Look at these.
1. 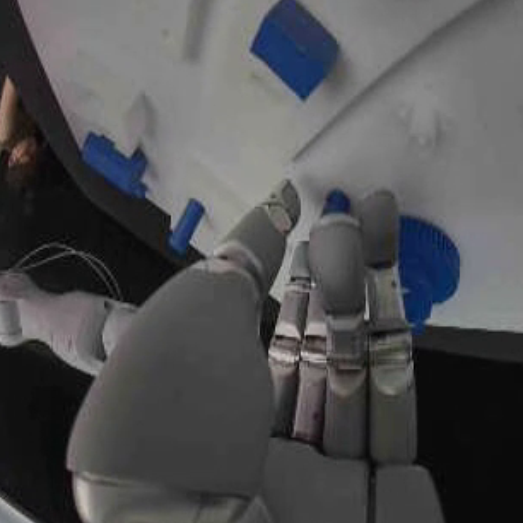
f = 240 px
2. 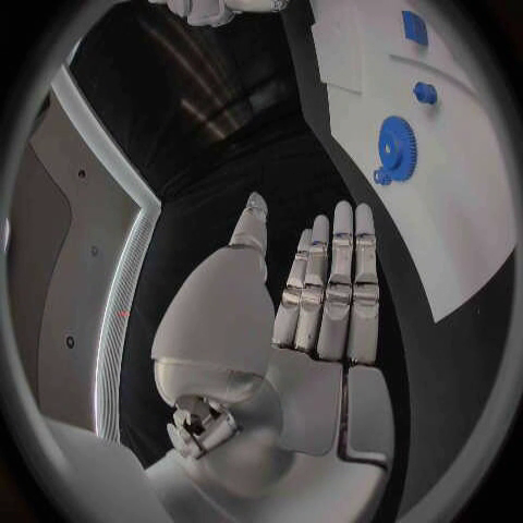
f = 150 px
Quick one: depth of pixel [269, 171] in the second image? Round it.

0.98 m

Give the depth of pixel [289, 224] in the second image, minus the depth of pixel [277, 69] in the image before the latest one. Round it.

0.72 m

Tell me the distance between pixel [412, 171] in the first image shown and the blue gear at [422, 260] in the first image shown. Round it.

0.04 m

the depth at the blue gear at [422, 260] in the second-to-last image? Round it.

0.10 m

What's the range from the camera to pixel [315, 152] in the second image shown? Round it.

0.88 m

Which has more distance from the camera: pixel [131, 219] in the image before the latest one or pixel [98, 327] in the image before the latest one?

Pixel [131, 219] in the image before the latest one

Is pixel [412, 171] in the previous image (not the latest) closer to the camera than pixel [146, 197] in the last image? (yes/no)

Yes

